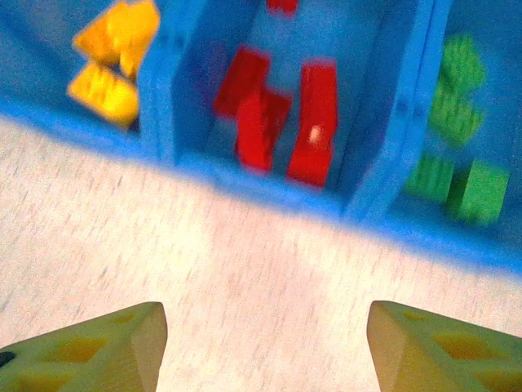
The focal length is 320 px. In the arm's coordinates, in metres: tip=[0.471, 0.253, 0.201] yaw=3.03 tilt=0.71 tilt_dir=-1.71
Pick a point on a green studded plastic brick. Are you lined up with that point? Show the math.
Green studded plastic brick: pixel (477, 191)
Where the gripper would land if lowered straight down: (260, 293)
Gap right in the image ≈ 0.177 m
Gap up in the image ≈ 0.079 m
Image right, in the arm's axes = (cos(yaw), sin(yaw)) = (cos(3.03), sin(3.03)) = (-0.994, 0.111)
Image up, in the arm's axes = (-sin(yaw), cos(yaw)) = (-0.111, -0.994)
Move = gap right × image right + gap up × image up = 0.177 × (-0.994, 0.111) + 0.079 × (-0.111, -0.994) = (-0.185, -0.059) m
Goal = tip + move = (0.471, 0.253) + (-0.185, -0.059) = (0.286, 0.194) m
Length of the move = √((-0.185)² + (-0.059)²) = 0.194 m
Lined up (within 0.02 m)? 0.194 ≥ 0.02, so no
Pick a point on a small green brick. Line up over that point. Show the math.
Small green brick: pixel (462, 69)
Where the gripper would land if lowered straight down: (260, 293)
Gap right in the image ≈ 0.189 m
Gap up in the image ≈ 0.200 m
Image right, in the arm's axes = (cos(yaw), sin(yaw)) = (cos(3.03), sin(3.03)) = (-0.994, 0.111)
Image up, in the arm's axes = (-sin(yaw), cos(yaw)) = (-0.111, -0.994)
Move = gap right × image right + gap up × image up = 0.189 × (-0.994, 0.111) + 0.200 × (-0.111, -0.994) = (-0.210, -0.178) m
Goal = tip + move = (0.471, 0.253) + (-0.210, -0.178) = (0.261, 0.075) m
Length of the move = √((-0.210)² + (-0.178)²) = 0.275 m
Already lined up (within 0.02 m)? 0.275 ≥ 0.02, so no
